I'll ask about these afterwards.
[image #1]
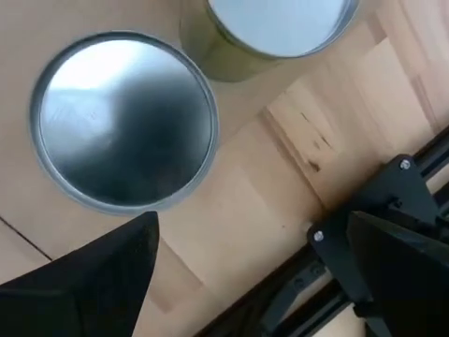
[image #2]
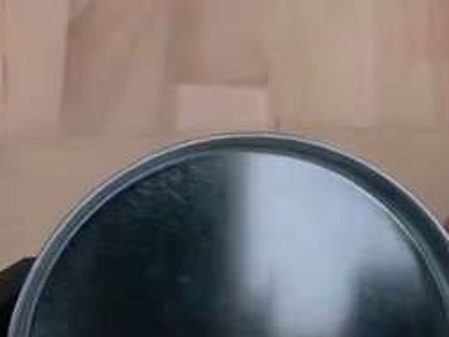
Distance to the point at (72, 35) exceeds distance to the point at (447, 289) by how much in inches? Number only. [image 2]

6.9

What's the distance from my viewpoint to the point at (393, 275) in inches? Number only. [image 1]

3.2

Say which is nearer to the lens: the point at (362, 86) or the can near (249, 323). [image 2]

can near (249, 323)

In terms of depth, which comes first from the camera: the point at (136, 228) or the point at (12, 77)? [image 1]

point at (136, 228)

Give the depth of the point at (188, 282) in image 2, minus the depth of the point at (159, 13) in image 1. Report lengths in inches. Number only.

-4.7

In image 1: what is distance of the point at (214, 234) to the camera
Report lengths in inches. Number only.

10.8

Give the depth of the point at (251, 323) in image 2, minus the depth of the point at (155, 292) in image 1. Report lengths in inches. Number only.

-7.4

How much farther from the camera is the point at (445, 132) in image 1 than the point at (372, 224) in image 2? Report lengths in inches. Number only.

8.5

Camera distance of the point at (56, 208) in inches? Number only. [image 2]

8.3

